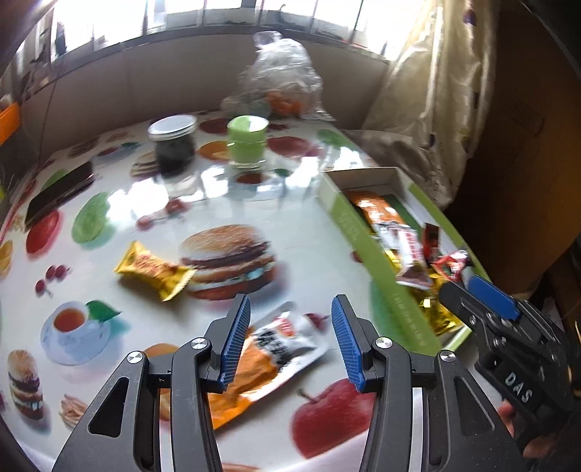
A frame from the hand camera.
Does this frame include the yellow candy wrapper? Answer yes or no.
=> Yes
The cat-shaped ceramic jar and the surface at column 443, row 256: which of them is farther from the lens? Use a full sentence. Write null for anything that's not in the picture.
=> null
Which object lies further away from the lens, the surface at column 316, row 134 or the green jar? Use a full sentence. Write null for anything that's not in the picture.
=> When the surface at column 316, row 134 and the green jar are compared by camera distance, the farther is the surface at column 316, row 134.
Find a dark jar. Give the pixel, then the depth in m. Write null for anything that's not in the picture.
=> column 174, row 144, 0.262 m
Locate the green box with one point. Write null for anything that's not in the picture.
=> column 378, row 261
